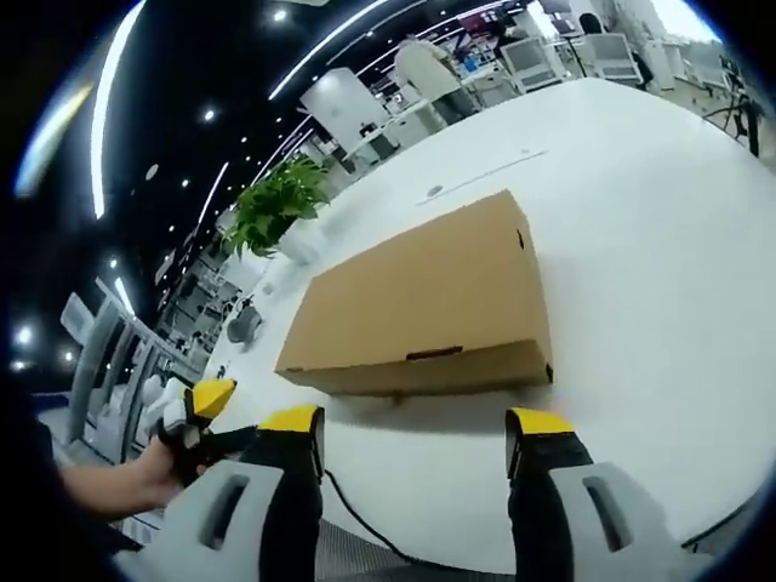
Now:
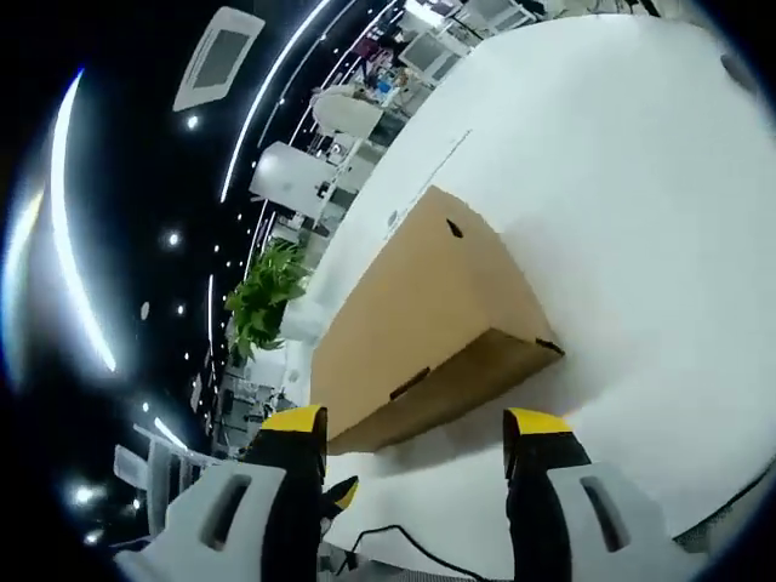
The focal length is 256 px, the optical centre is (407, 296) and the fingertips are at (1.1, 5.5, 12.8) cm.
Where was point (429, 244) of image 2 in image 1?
[487, 239]
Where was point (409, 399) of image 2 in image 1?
[419, 365]
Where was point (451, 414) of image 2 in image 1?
[425, 391]
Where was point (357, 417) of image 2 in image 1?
[351, 361]
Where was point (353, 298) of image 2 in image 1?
[380, 249]
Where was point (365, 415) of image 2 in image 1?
[364, 363]
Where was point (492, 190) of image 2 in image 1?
[544, 215]
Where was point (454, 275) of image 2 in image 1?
[506, 281]
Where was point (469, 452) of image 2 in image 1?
[429, 432]
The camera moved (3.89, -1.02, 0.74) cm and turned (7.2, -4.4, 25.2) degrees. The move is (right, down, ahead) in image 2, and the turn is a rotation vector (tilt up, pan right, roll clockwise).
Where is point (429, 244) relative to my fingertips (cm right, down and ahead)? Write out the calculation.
In image 1: (487, 239)
Lens distortion: small
Corrected for the turn = (487, 239) rotated by (-7.2, 4.4, -25.2) degrees = (481, 238)
Parallax in x = 481 - 429 = 52 px
Pixels from centre = 481 - 407 = 74 px
Depth = (focal length × move right - pixels from centre × move ahead) / parallax = (256 × 3.89 - 74 × 0.74) / 52 = (995.84 - 54.76) / 52 = 941.08 / 52 = 18.1 cm
Right of the camera = (x - centre x) × depth / focal length = (429 - 407) × 18.1 / 256 = 1.6 cm
Down from the camera = (y - centre y) × depth / focal length = (244 - 296) × 18.1 / 256 = -3.7 cm
Offset = (right, down, depth) - fingertips = (1.6, -3.7, 18.1) - (1.1, 5.5, 12.8) = (0.5, -9.2, 5.3) cm
Between the fingers? no
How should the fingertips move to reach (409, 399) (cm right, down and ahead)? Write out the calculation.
In image 1: (419, 365)
Lens distortion: small
Corrected for the turn = (419, 365) rotated by (-7.2, 4.4, -25.2) degrees = (476, 384)
Parallax in x = 476 - 409 = 67 px
Pixels from centre = 476 - 407 = 69 px
Depth = (focal length × move right - pixels from centre × move ahead) / parallax = (256 × 3.89 - 69 × 0.74) / 67 = (995.84 - 51.06) / 67 = 944.78 / 67 = 14.1 cm
Right of the camera ≈ 0.1 cm
Down from the camera ≈ 6.0 cm
Offset = (right, down, depth) - fingertips = (0.1, 6.0, 14.1) - (1.1, 5.5, 12.8) = (-1.0, 0.5, 1.3) cm
Between the fingers? maybe
